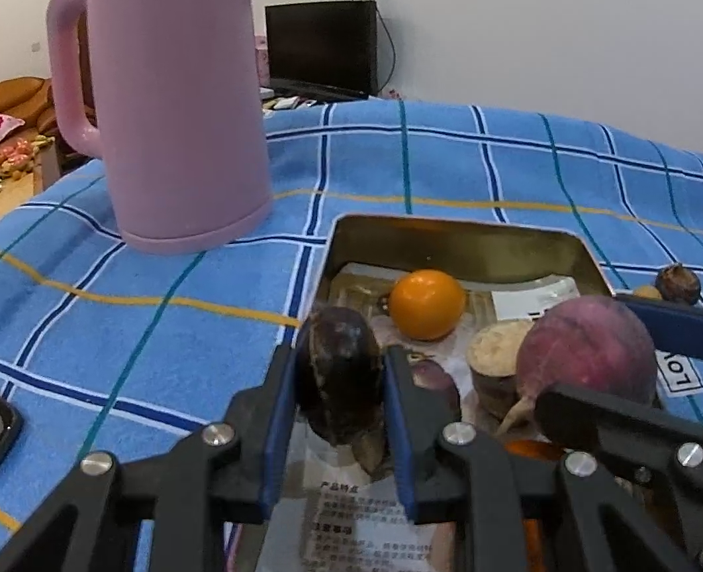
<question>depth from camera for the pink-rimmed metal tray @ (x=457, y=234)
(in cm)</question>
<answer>23.0</answer>
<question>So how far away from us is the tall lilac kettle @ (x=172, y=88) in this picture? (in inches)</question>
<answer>8.5</answer>
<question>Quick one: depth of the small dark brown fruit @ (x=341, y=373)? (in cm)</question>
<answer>10.7</answer>
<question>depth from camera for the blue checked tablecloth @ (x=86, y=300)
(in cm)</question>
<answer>22.6</answer>
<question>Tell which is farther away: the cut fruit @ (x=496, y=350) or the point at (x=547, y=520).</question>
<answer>cut fruit @ (x=496, y=350)</answer>
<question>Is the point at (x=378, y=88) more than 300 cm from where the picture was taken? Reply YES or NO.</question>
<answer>NO.</answer>
